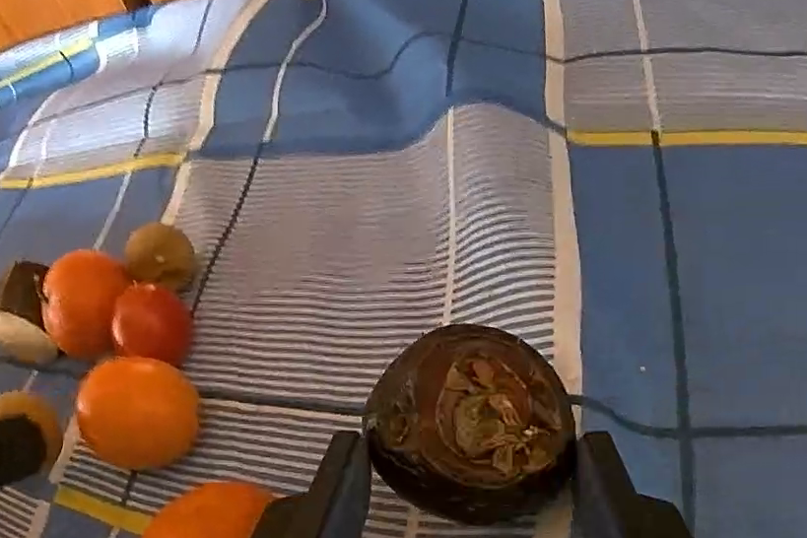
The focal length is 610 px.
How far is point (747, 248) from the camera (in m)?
0.171
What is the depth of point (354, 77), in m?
0.250
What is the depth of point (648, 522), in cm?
8.8
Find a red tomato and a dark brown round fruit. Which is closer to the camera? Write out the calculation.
Red tomato: at (151, 324), depth ≈ 17.2 cm
Dark brown round fruit: at (469, 426), depth ≈ 11.3 cm
Comparison: 11.3 < 17.2
Closer to the camera: dark brown round fruit
